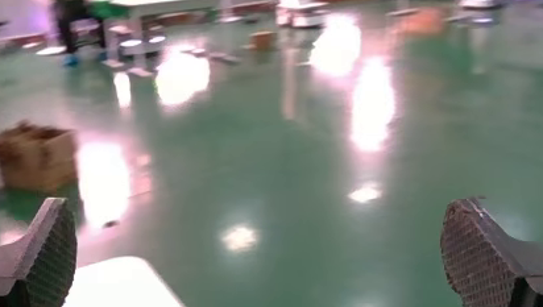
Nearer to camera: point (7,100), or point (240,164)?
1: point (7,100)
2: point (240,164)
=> 2
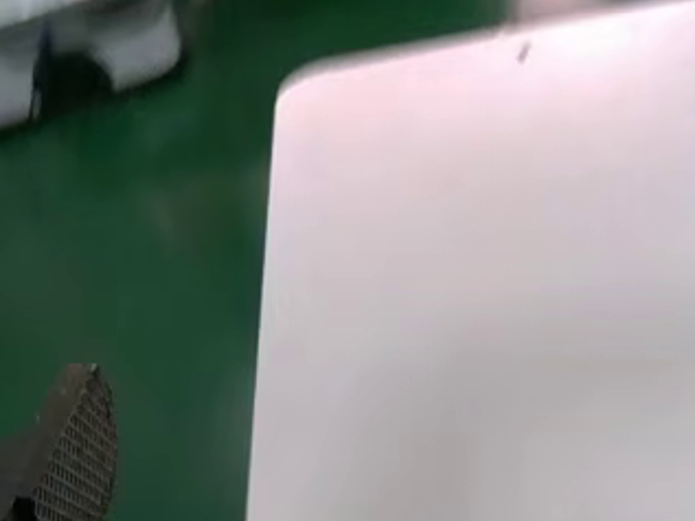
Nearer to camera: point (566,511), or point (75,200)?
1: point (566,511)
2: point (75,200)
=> 1
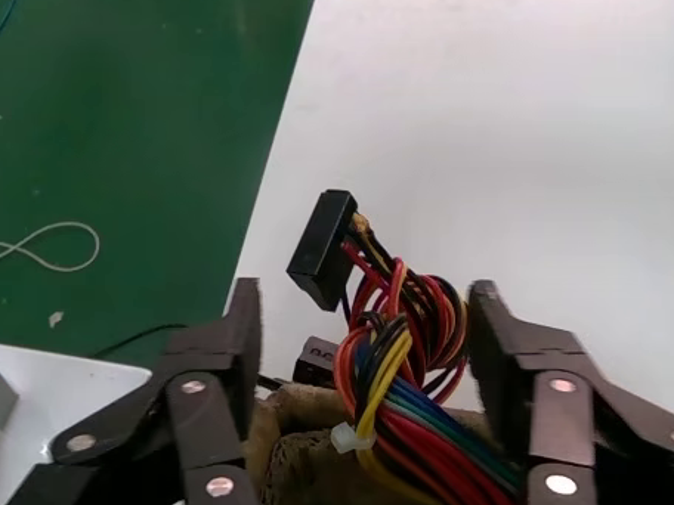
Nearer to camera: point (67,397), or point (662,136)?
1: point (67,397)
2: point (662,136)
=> 2
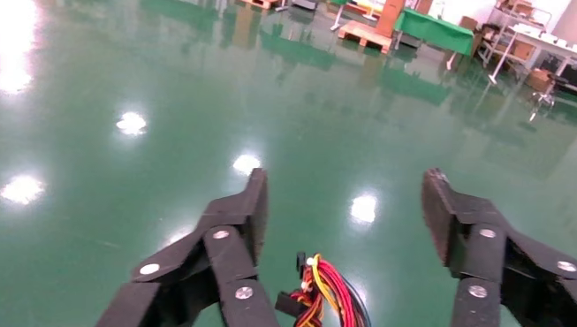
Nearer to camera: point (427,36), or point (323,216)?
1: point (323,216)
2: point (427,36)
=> 1
